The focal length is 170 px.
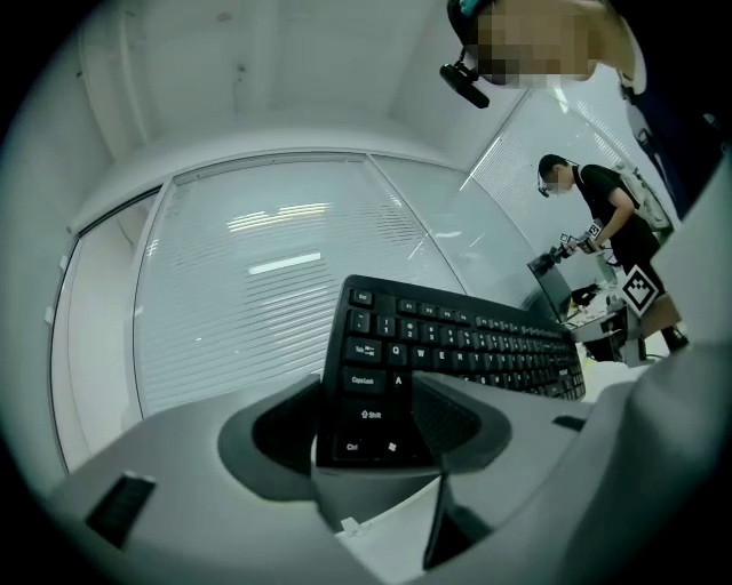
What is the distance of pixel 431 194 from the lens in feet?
3.217

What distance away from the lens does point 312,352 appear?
1.441ft

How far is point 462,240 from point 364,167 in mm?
762

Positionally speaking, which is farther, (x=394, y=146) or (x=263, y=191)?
(x=394, y=146)

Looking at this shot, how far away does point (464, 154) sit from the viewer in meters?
1.322

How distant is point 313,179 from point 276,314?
0.727m

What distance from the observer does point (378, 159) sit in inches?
40.38

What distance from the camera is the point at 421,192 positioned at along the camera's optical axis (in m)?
0.955

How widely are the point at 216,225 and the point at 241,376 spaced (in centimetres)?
57.0

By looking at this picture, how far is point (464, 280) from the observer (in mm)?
713

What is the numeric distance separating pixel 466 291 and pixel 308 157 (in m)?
1.145

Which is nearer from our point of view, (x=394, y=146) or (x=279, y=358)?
(x=279, y=358)

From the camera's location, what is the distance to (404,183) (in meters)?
0.953

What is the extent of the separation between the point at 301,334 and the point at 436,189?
121.2 centimetres

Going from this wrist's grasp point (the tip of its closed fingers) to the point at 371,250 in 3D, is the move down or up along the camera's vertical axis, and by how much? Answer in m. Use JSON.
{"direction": "up", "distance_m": 0.212}

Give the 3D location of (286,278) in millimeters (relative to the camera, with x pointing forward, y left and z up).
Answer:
(515, 254, 43)

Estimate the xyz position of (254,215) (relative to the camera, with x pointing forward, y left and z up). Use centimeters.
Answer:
(59.0, 45.2, 30.9)

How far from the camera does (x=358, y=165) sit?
971 millimetres

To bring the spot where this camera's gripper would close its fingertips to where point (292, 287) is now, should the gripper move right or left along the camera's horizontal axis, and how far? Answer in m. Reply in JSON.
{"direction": "left", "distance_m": 0.238}

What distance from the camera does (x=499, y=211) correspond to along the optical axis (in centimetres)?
124.7

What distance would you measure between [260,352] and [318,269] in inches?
12.21

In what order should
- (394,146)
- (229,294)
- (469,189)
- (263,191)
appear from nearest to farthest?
(229,294) < (263,191) < (394,146) < (469,189)

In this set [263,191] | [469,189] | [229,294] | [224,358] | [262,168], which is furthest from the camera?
[469,189]

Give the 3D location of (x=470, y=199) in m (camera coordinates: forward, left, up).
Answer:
(1.152, -0.825, 0.736)

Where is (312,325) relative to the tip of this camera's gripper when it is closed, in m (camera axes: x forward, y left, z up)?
(0.363, 0.161, -0.042)

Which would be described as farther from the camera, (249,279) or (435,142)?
(435,142)

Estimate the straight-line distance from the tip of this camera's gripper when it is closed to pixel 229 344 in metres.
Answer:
0.476
